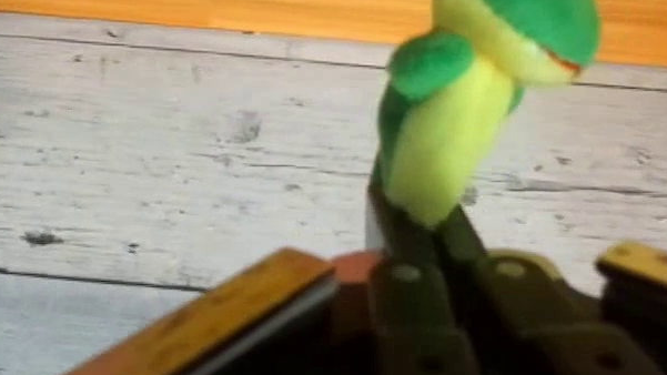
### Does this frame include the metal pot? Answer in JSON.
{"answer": false}

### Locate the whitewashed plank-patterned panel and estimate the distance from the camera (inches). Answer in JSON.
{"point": [133, 194], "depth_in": 11.1}

